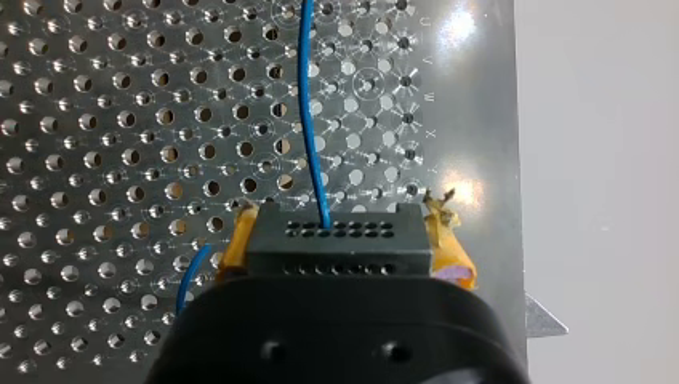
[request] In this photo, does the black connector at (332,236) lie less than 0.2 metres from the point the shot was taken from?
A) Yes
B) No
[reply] A
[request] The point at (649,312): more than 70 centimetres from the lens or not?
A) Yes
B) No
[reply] B
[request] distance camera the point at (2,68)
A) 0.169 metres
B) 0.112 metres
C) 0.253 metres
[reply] C
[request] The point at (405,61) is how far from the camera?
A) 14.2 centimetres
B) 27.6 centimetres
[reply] B
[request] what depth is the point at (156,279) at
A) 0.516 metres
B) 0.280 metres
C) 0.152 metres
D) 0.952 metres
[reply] B
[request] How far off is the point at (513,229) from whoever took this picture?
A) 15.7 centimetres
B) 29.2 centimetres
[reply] B
